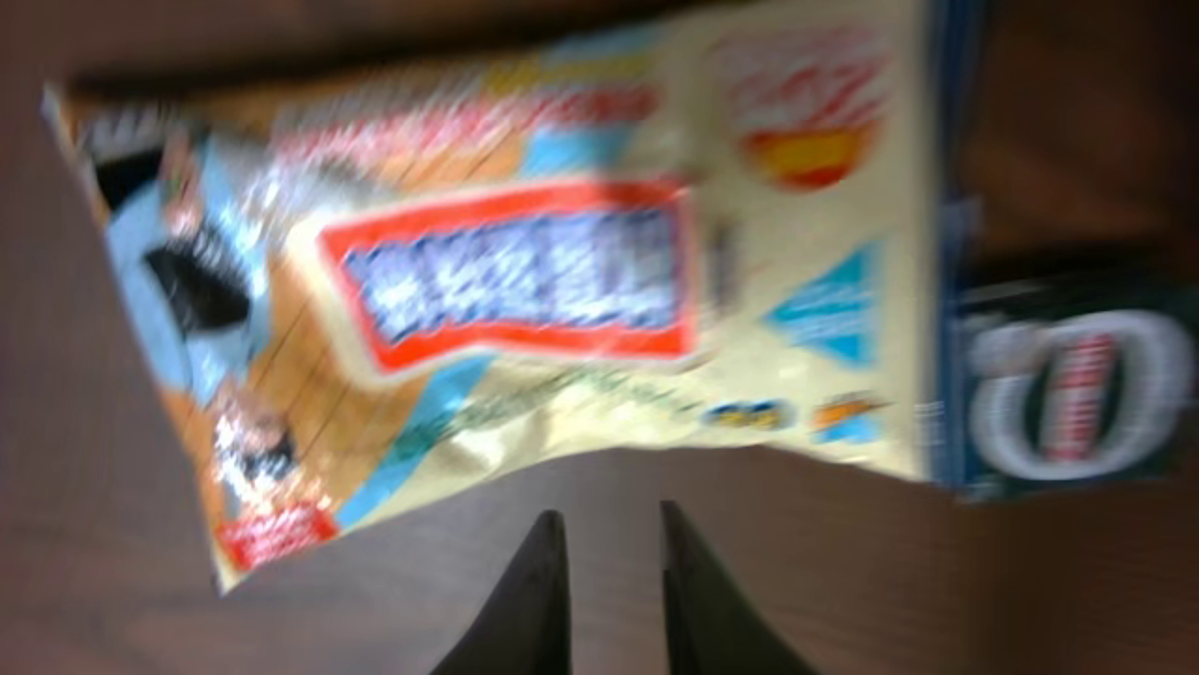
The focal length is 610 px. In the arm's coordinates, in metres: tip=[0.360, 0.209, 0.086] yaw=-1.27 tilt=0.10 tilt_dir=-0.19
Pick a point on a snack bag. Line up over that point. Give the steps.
Snack bag: at (572, 246)
Spot straight below the gripper: (582, 361)
Error right in the picture: about -0.002 m
Error up in the picture: about 0.033 m
Picture right, in the arm's axes = (cos(yaw), sin(yaw)) = (cos(-1.27), sin(-1.27)) = (0.296, -0.955)
Picture up, in the arm's axes = (-sin(yaw), cos(yaw)) = (0.955, 0.296)
Move = error right * picture right + error up * picture up = -0.002 * (0.296, -0.955) + 0.033 * (0.955, 0.296) = (0.031, 0.012) m
New position = tip + move = (0.360, 0.209) + (0.031, 0.012) = (0.391, 0.221) m
Distance to move = sqrt(0.031^2 + 0.012^2) = 0.033 m
Lined up before the move (within 0.02 m)? 0.033 >= 0.02, so no
